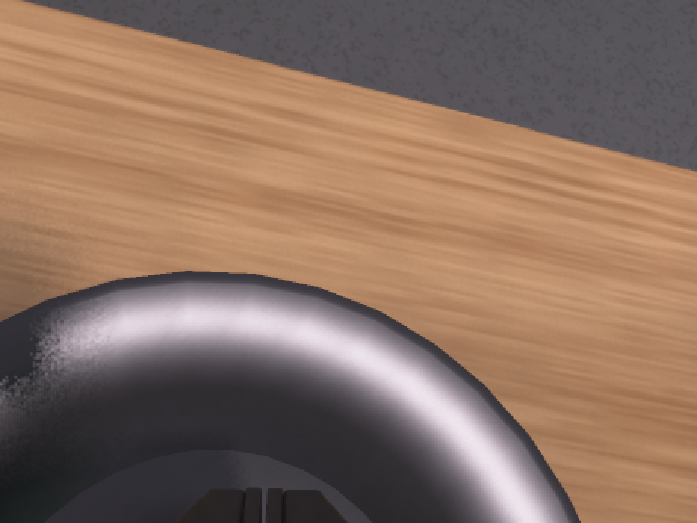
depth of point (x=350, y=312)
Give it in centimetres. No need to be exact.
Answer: Around 19 centimetres
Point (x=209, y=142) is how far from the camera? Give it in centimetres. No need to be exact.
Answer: Around 22 centimetres
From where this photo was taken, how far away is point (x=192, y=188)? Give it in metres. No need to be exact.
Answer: Around 0.21 metres
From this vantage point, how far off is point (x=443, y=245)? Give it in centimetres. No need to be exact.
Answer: Around 23 centimetres
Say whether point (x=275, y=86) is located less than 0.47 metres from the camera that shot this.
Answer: Yep
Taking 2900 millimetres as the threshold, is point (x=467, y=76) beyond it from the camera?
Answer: Nope
